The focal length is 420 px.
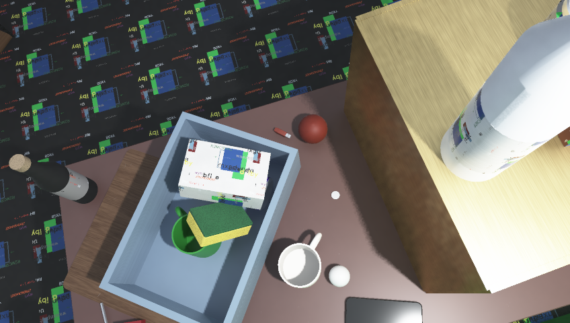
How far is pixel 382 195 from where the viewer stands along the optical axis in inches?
35.61

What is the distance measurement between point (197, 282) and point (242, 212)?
0.635 ft

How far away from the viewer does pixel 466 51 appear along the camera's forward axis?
2.047 feet

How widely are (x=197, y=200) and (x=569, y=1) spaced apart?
750mm

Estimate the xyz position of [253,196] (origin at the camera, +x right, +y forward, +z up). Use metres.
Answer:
(-0.060, 0.783, -0.065)

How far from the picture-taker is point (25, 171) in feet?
2.517

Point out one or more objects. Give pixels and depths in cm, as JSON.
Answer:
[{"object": "sponge", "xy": [218, 223], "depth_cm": 78.7}, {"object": "ball", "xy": [339, 276], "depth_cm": 83.0}, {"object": "bottle", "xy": [56, 179], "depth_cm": 83.1}]

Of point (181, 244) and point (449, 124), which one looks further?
point (181, 244)

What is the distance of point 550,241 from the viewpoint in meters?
0.533

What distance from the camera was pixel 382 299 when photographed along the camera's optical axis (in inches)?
33.22

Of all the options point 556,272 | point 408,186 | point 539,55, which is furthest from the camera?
point 556,272

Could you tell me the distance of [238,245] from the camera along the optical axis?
2.960 feet

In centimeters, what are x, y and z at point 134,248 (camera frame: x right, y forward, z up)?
(-30.4, 84.4, -17.6)

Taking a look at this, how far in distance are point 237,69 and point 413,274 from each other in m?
1.234

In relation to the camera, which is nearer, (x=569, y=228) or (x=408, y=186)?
(x=569, y=228)

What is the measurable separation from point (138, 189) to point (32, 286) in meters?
0.988

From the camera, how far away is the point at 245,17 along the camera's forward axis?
1890 millimetres

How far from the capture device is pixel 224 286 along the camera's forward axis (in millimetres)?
879
